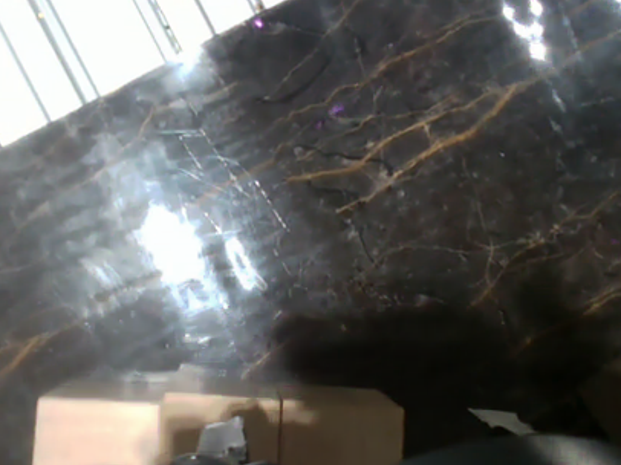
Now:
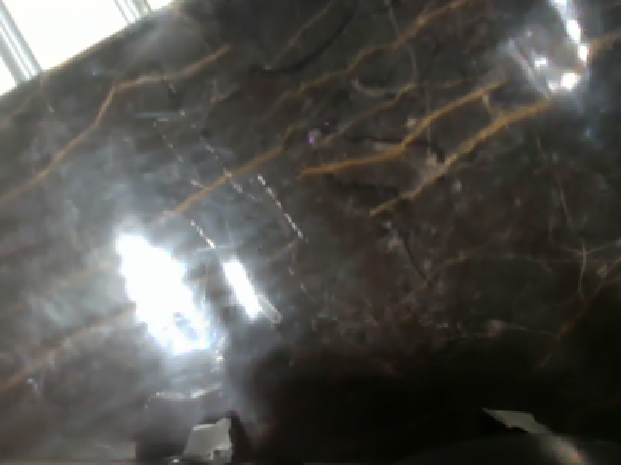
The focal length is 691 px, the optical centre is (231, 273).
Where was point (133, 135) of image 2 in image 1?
[165, 146]
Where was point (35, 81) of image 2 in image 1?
[95, 104]
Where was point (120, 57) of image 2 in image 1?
[157, 87]
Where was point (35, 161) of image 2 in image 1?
[93, 163]
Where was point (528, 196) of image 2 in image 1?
[454, 203]
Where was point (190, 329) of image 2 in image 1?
[201, 292]
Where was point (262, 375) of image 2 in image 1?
[252, 328]
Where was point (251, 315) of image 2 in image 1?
[245, 284]
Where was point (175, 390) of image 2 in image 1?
[189, 335]
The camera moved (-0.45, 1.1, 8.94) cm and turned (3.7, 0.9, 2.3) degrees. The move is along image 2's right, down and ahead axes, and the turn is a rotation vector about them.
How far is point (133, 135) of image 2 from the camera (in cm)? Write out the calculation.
Same point in image 1: (165, 146)
Lens distortion: small
With the camera's turn undone = (165, 146) rotated by (-3.7, -0.9, -2.3) degrees = (151, 194)
Parallax in y = 194 − 135 = 59 px
Pixels from centre = 194 − 273 = -79 px
Depth = (focal length × move down − pixels from centre × move ahead) / parallax = (691 × 1.1 − (-79) × 8.94) / 59 = (760.1 − (-706.26)) / 59 = 1466.36 / 59 = 24.9 cm
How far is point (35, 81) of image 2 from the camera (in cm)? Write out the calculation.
Same point in image 1: (95, 104)
Lens distortion: small
With the camera's turn undone = (95, 104) rotated by (-3.7, -0.9, -2.3) degrees = (80, 156)
Parallax in y = 156 − 81 = 75 px
Pixels from centre = 156 − 273 = -117 px
Depth = (focal length × move down − pixels from centre × move ahead) / parallax = (691 × 1.1 − (-117) × 8.94) / 75 = (760.1 − (-1045.98)) / 75 = 1806.08 / 75 = 24.1 cm
